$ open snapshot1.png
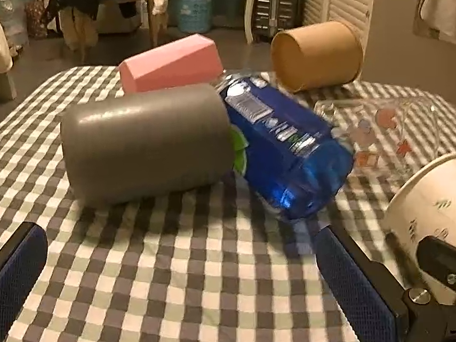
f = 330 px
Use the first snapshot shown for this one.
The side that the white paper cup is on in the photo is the right.
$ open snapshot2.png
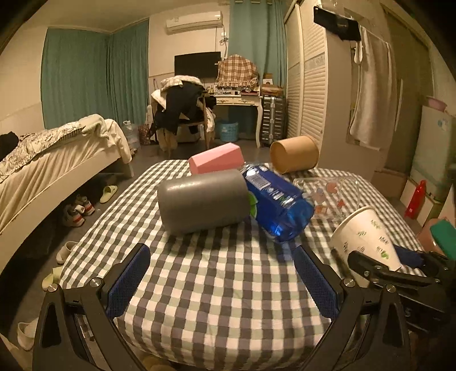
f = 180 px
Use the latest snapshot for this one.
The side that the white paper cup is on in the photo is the right.
